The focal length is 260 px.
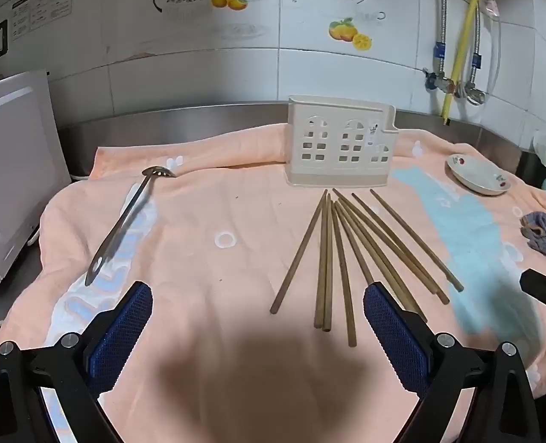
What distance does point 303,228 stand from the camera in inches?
13.35

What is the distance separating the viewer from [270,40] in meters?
0.399

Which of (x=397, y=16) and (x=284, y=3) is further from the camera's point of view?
(x=397, y=16)

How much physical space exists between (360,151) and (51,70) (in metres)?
0.615

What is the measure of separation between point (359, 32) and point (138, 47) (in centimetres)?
42.9

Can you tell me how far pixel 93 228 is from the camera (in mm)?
292

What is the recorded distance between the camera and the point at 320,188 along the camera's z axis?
42.8 cm

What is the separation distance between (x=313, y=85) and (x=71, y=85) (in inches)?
19.34

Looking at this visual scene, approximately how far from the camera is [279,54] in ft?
1.373

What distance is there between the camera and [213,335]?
0.691 feet

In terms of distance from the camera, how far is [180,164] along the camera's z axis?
434mm

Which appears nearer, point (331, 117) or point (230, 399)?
point (230, 399)

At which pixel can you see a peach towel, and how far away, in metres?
[213,208], 0.365 metres

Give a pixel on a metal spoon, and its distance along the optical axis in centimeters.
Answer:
[116,227], 29.8 centimeters

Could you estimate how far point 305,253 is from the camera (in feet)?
0.990

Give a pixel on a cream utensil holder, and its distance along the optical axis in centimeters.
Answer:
(341, 142), 38.8 centimeters

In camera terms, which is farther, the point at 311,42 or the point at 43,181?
the point at 311,42

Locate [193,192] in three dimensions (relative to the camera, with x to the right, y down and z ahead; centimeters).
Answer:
(-12.4, -4.5, 39.6)

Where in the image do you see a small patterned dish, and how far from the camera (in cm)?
(477, 174), 51.0 cm

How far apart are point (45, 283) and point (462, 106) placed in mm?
941

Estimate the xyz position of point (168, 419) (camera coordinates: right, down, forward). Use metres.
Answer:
(-0.074, 0.150, 0.143)
